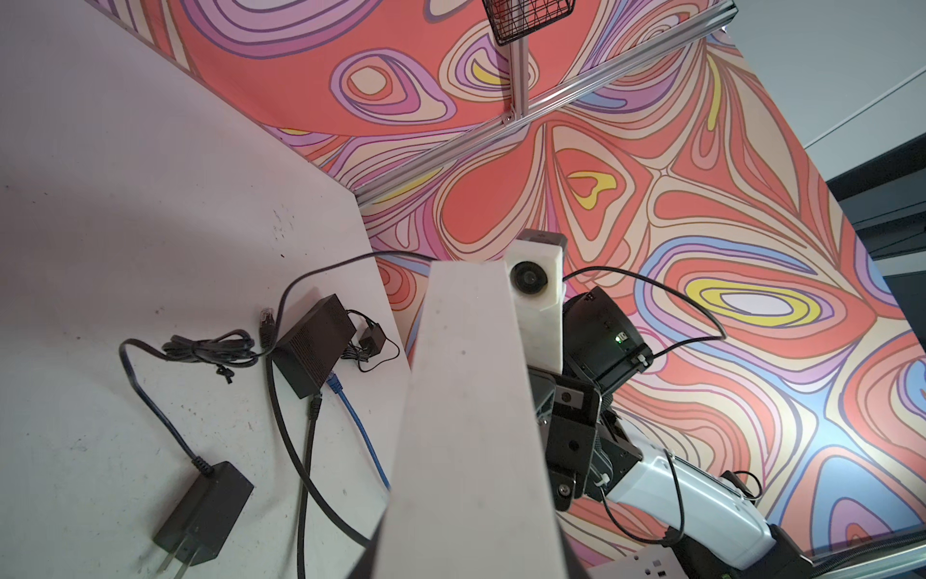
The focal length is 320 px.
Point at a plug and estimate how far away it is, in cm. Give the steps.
Pixel: (194, 531)
Edges: (177, 505), (225, 540)
Apparent size = √((225 - 177)² + (540 - 505)²) = 59 px
Actual size ≈ 4.1 cm
Depth = focal length × actual size / apparent size = 320 × 4.1 / 59 = 22.2 cm
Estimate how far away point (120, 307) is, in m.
0.247
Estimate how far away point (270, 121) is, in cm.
55.4
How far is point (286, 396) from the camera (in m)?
0.366
